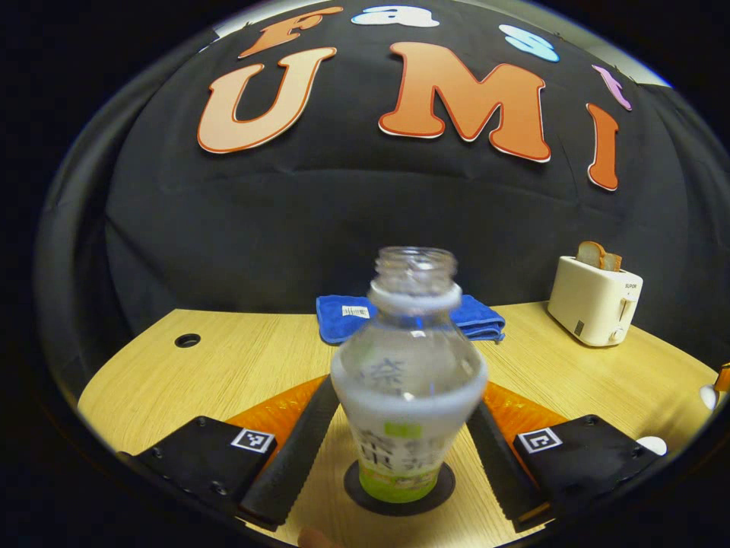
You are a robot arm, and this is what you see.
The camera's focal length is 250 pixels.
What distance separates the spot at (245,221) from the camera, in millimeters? 443 millimeters
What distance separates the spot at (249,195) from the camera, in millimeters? 427 millimeters
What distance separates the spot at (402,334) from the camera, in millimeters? 94 millimeters
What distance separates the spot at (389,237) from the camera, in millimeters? 468 millimeters
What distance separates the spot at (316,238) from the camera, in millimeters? 463 millimeters
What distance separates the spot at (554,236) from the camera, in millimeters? 452 millimeters
